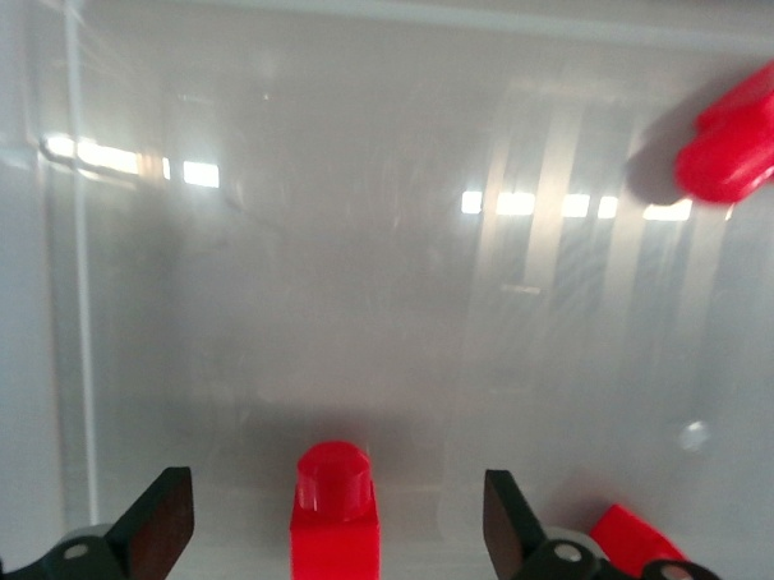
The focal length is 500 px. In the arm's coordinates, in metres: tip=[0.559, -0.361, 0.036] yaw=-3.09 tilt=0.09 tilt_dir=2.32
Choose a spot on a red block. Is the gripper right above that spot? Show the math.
Red block: at (336, 538)
Going straight down, the gripper lands at: (338, 486)
Gap right in the image ~ -0.001 m
Gap up in the image ~ -0.015 m
Image right, in the arm's axes = (cos(yaw), sin(yaw)) = (cos(-3.09), sin(-3.09)) = (-0.999, -0.052)
Image up, in the arm's axes = (-sin(yaw), cos(yaw)) = (0.052, -0.999)
Move = gap right * image right + gap up * image up = -0.001 * (-0.999, -0.052) + (-0.015) * (0.052, -0.999) = (0.000, 0.015) m
Goal = tip + move = (0.559, -0.361) + (0.000, 0.015) = (0.559, -0.346) m
Length of the move = sqrt(0.000**2 + 0.015**2) = 0.015 m
Lined up (within 0.02 m)? 0.015 < 0.02, so yes
